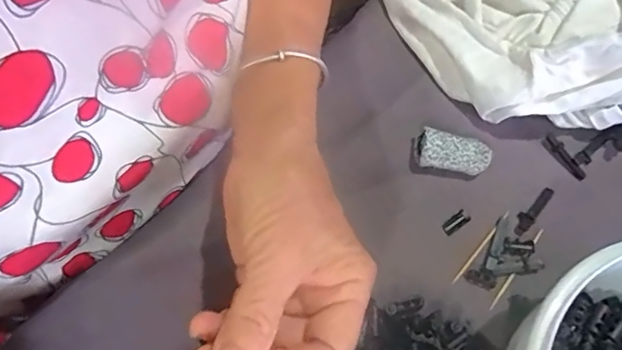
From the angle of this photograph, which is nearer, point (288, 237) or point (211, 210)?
point (288, 237)

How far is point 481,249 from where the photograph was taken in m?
0.307

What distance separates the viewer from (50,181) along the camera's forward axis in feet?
0.756

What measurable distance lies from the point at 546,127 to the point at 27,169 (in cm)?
31.2

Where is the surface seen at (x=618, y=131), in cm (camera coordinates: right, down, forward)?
(20.3, -2.9, 33.1)

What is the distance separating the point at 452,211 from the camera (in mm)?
320

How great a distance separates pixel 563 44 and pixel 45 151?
0.300m

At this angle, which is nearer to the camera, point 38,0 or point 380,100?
point 38,0

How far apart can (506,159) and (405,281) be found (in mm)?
110

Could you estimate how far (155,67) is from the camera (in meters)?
0.236

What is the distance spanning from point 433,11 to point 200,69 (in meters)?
0.187

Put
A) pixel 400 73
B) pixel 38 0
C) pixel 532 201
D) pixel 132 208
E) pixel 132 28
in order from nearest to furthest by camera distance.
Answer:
pixel 38 0 < pixel 132 28 < pixel 132 208 < pixel 532 201 < pixel 400 73

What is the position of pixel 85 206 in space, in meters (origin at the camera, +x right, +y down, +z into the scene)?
(-0.110, 0.016, 0.246)

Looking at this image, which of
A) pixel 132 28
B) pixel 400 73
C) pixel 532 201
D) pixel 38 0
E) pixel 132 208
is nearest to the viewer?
pixel 38 0

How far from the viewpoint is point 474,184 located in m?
0.329

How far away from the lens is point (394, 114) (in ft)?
1.132

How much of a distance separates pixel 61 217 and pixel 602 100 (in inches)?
12.63

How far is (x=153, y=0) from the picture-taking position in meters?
0.215

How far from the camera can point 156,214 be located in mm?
312

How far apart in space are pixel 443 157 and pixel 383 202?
4.7cm

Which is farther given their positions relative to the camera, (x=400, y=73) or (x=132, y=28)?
(x=400, y=73)

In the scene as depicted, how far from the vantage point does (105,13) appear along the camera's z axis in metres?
0.202

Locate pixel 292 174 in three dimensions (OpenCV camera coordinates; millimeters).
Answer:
(-8, 0, 225)
